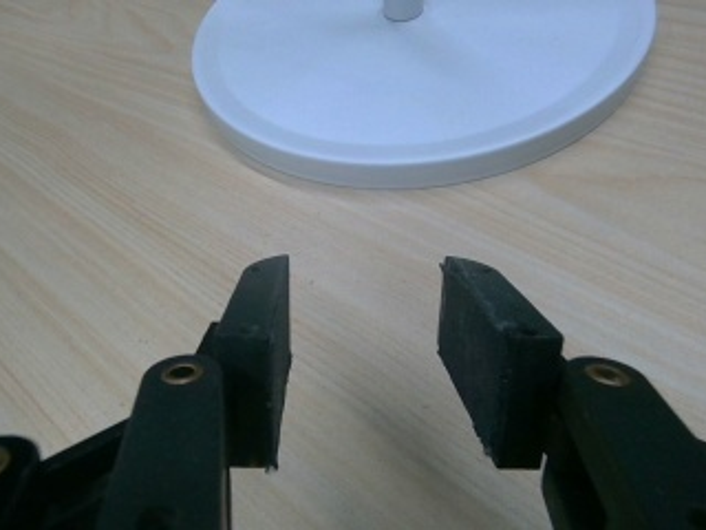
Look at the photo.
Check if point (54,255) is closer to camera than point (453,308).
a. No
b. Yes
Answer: a
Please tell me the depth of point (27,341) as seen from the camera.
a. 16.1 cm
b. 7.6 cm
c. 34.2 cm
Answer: a
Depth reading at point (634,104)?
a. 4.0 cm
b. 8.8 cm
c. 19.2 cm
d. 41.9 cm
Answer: c
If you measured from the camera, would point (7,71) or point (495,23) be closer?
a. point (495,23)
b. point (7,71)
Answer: a
